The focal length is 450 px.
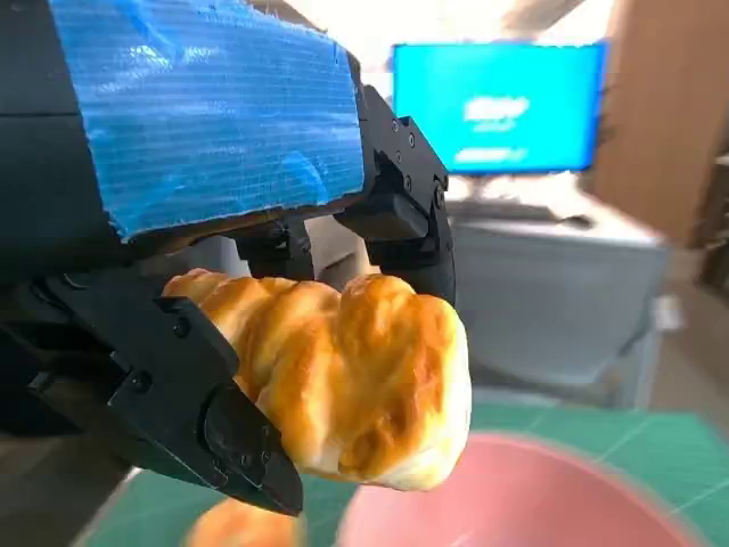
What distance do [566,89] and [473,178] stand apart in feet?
1.04

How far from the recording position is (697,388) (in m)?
1.76

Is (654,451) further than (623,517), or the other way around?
(654,451)

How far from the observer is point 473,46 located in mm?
1104

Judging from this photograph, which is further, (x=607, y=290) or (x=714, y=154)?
(x=714, y=154)

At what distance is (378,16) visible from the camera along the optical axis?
3.27 m

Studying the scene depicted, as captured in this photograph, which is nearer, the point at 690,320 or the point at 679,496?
the point at 679,496

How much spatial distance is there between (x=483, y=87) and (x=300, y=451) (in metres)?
1.20

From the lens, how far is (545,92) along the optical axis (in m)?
1.14

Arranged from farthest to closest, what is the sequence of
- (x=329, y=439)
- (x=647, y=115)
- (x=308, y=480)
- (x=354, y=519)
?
(x=647, y=115) > (x=308, y=480) > (x=354, y=519) > (x=329, y=439)

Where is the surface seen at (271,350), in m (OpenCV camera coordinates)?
(-0.025, 0.020, 0.122)

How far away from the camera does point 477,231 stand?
0.99m

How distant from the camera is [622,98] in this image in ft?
10.06

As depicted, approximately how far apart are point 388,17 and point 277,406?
3.73 m

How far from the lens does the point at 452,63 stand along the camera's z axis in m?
1.12

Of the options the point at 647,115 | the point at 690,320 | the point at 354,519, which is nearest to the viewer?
the point at 354,519

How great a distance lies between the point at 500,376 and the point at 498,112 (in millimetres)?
678

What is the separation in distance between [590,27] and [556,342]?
3372 millimetres

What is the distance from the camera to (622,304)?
0.96 meters

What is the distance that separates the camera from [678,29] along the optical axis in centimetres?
285.3

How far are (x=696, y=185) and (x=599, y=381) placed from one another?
9.156 feet

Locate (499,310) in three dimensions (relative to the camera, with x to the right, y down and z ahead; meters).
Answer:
(0.321, 0.080, 1.050)

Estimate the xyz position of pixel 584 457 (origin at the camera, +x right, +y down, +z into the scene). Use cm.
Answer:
(21.9, 17.9, 43.7)
